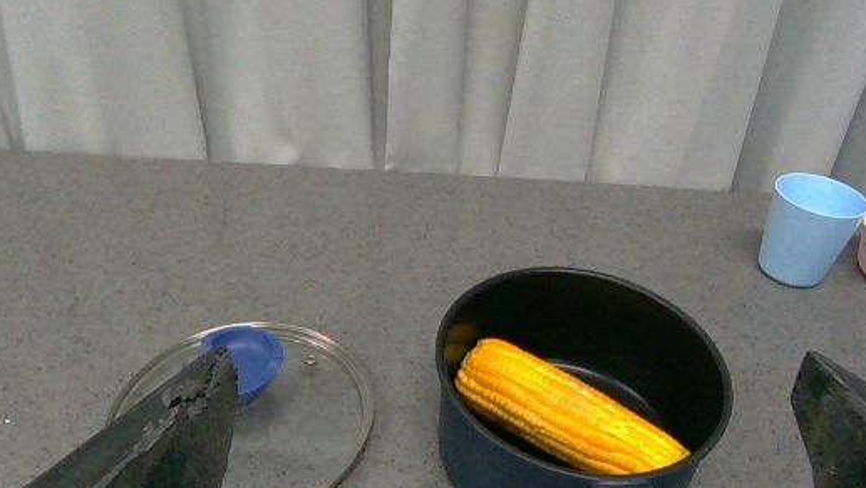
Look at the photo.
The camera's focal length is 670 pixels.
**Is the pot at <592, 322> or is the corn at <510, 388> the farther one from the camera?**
The farther one is the pot.

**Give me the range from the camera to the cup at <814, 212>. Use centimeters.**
Looks like 55.6 centimeters.

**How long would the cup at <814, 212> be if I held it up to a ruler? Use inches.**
Probably 4.1 inches.

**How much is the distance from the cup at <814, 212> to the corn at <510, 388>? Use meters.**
It comes to 0.335 meters.

